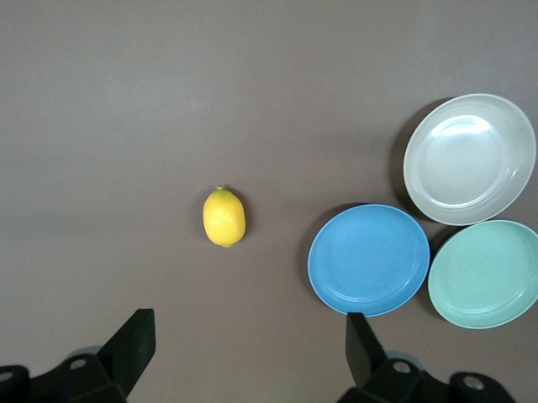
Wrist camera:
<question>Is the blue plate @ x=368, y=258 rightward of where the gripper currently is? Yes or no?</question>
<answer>Yes</answer>
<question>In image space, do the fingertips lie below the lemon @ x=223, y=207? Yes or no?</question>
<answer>Yes</answer>
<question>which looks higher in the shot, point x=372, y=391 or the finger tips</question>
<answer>The finger tips</answer>
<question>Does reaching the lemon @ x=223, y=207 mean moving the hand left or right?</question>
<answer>Left</answer>
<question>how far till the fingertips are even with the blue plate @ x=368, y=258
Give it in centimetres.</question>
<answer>37.7 cm</answer>
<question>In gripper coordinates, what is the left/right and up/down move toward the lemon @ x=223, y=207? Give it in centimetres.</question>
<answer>Left: 6.0 cm, then up: 3.1 cm</answer>
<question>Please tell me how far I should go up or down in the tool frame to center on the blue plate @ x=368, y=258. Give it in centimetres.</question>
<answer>Down: 6.0 cm</answer>
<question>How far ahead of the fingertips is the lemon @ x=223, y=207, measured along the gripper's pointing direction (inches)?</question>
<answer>12.2 in</answer>
